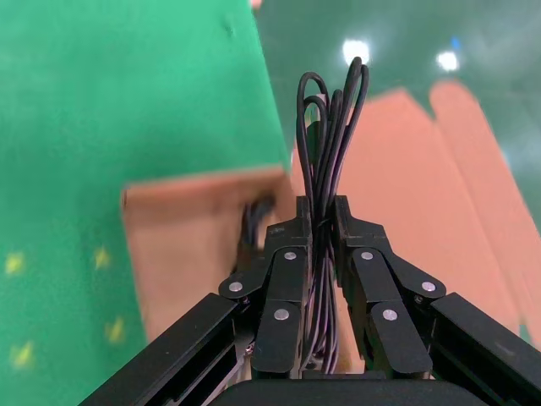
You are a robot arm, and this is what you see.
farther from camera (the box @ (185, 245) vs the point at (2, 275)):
box @ (185, 245)
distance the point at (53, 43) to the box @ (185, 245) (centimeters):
27.3
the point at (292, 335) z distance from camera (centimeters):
8.3
